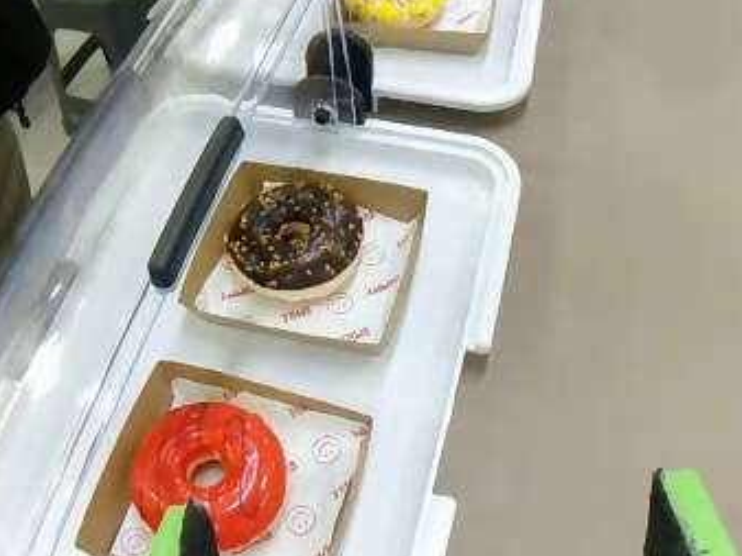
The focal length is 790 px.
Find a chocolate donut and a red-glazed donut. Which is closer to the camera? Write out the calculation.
Chocolate donut: at (297, 240), depth ≈ 53.3 cm
Red-glazed donut: at (198, 434), depth ≈ 45.0 cm
Depths: 45.0 < 53.3
Answer: red-glazed donut
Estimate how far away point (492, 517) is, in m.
0.456
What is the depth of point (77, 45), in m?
1.943
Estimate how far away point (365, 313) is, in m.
0.533
